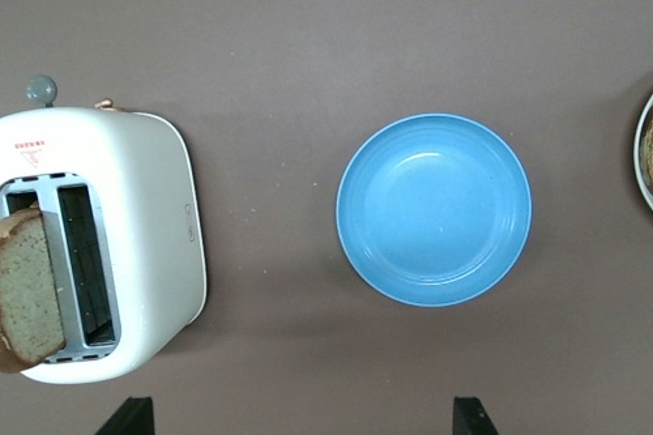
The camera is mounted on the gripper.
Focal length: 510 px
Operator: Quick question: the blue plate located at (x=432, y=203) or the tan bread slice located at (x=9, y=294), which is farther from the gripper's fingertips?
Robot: The blue plate
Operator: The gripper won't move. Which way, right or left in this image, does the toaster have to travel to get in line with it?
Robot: Right
